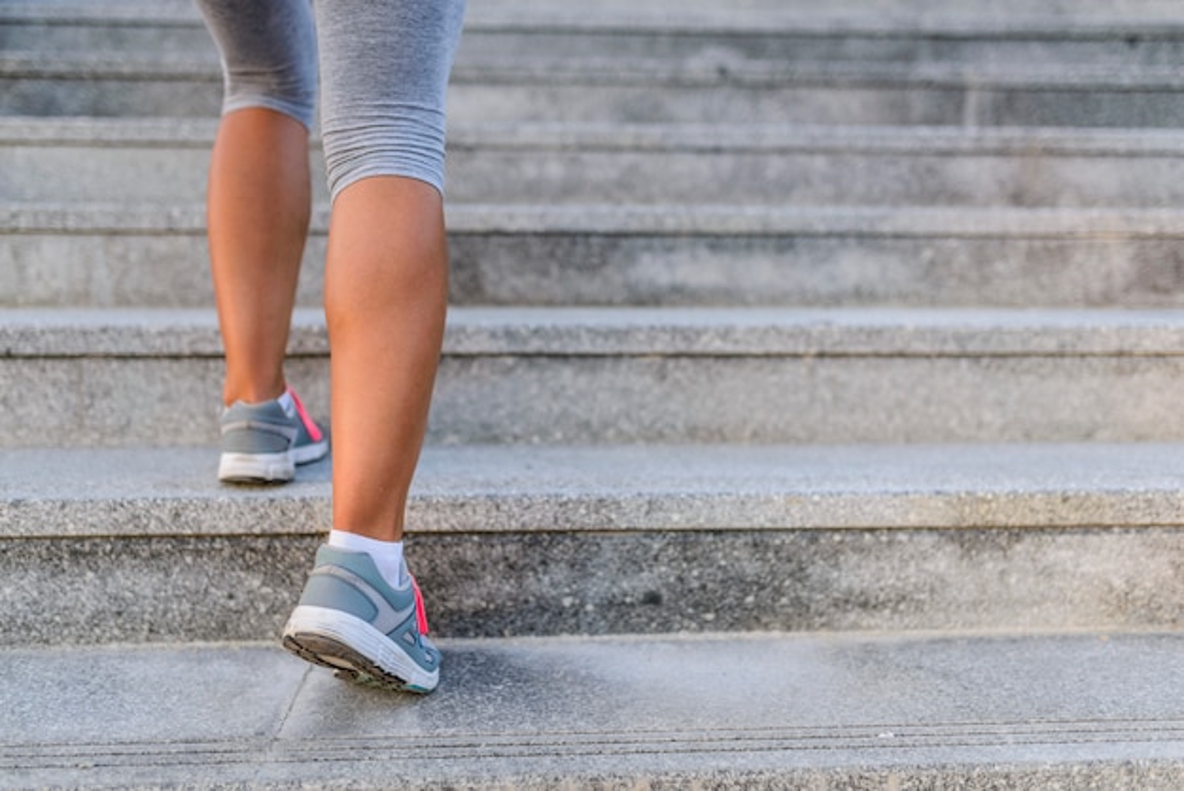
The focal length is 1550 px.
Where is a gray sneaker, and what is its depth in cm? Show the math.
Location: (364, 625)
Opposite edges: (307, 583), (437, 682)
Span in the image = sqrt((437 - 307)^2 + (682 - 583)^2) = 163 px
Physical span: about 14.7 cm
Distance from the camera = focal length * physical span / span in the image = 1550 * 14.7 / 163 = 139.8 cm
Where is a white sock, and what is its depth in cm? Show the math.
Location: (375, 551)
Opposite edges: (330, 530), (401, 570)
Span in the image = sqrt((401 - 330)^2 + (570 - 530)^2) = 81 px
Physical span: about 7.5 cm
Distance from the camera = focal length * physical span / span in the image = 1550 * 7.5 / 81 = 143.5 cm
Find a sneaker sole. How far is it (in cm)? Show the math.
Location: (354, 651)
Opposite edges: (288, 621), (435, 685)
Span in the image = sqrt((435 - 288)^2 + (685 - 621)^2) = 160 px
Physical span: about 14.3 cm
Distance from the camera = focal length * physical span / span in the image = 1550 * 14.3 / 160 = 138.5 cm
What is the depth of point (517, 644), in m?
1.609
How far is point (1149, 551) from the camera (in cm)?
163.9
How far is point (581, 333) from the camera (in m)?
1.832
